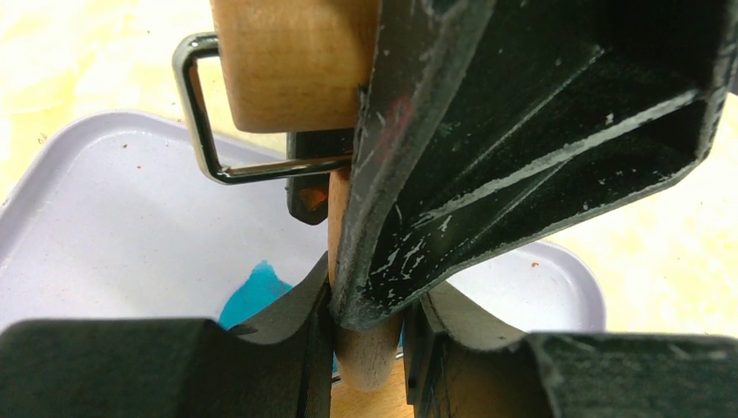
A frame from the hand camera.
From this vantage point, how far off is the surface at (561,192), in inches? Reply in plain English.
=> The depth is 2.7 in.
Find the real distance, not the image one, between the surface at (134,71) and the surface at (347,378). [inches] Reply in plain English.
=> It's about 8.4 in.
Give an estimate of the distance between the surface at (694,93) and the surface at (489,192). [inches] Reply in plain English.
=> They're about 1.3 in apart.
distance camera the surface at (694,93)
[inches] Reply in plain English.
=> 2.2 in.
What's the camera's distance to the surface at (347,378), in inches? Reply in plain English.
=> 4.7 in from the camera.
In this picture, how far from the camera is the surface at (511,182), in inches? Reply in plain English.
=> Estimated at 2.5 in.
Tell me the distance from the viewpoint to the surface at (83,220). [inches] Reply in plain English.
=> The camera is 7.3 in from the surface at (83,220).
